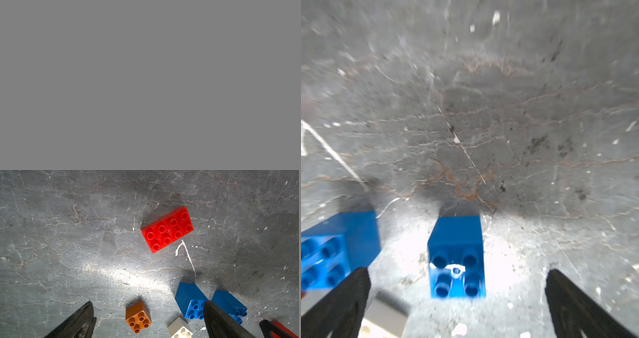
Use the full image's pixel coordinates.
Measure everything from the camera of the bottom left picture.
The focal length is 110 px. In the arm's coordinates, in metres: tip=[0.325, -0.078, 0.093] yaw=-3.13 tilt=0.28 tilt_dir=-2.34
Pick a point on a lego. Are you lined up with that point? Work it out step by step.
Lego: at (166, 230)
Going straight down, the gripper lands at: (139, 266)
Gap right in the image ≈ 0.036 m
Gap up in the image ≈ 0.054 m
Image right, in the arm's axes = (cos(yaw), sin(yaw)) = (cos(-3.13), sin(-3.13)) = (-1.000, -0.012)
Image up, in the arm's axes = (-sin(yaw), cos(yaw)) = (0.012, -1.000)
Move = gap right · image right + gap up · image up = 0.036 · (-1.000, -0.012) + 0.054 · (0.012, -1.000) = (-0.035, -0.054) m
Goal = tip + move = (0.325, -0.078) + (-0.035, -0.054) = (0.290, -0.132) m
Distance to move = √((-0.035)² + (-0.054)²) = 0.064 m
Lined up (within 0.02 m)? 0.064 ≥ 0.02, so no
